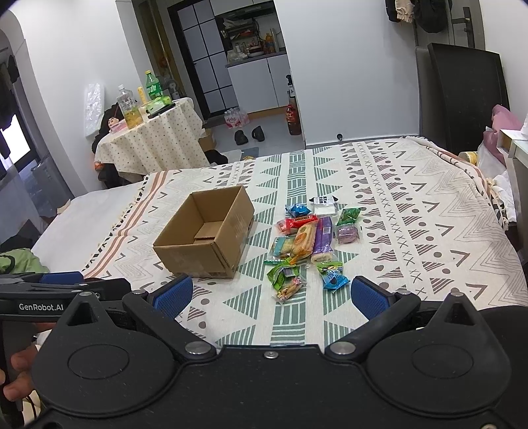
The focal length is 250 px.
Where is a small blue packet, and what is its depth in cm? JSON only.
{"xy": [297, 210], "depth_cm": 56.6}
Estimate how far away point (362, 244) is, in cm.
46.5
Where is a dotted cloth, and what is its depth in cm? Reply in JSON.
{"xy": [164, 143], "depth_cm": 106.5}
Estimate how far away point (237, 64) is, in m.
2.464
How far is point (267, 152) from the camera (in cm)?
203.4
